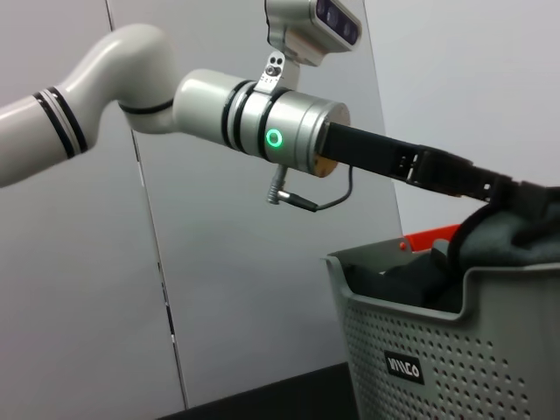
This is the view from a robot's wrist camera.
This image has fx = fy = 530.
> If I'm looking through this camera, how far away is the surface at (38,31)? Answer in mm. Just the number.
704
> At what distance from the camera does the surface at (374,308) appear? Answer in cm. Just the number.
48
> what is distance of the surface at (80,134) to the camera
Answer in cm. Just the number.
43
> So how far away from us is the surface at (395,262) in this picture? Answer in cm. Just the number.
64
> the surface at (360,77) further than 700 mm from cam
yes
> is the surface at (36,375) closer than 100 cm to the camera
yes
